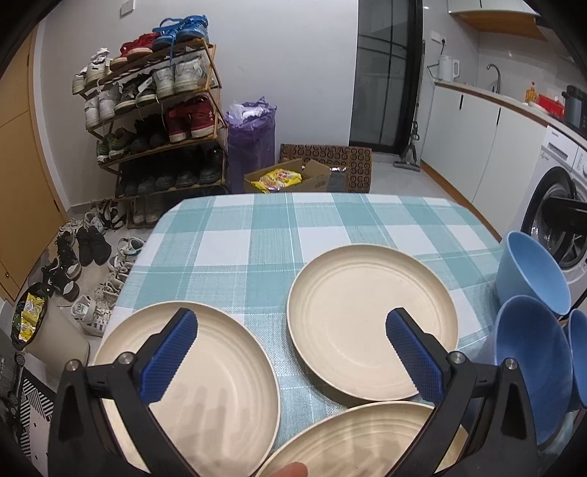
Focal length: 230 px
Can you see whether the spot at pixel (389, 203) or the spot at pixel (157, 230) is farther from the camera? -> the spot at pixel (389, 203)
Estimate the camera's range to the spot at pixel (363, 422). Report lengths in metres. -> approx. 0.135 metres
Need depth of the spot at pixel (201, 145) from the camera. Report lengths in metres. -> approx. 1.017 metres
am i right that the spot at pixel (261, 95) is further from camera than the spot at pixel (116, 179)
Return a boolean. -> false
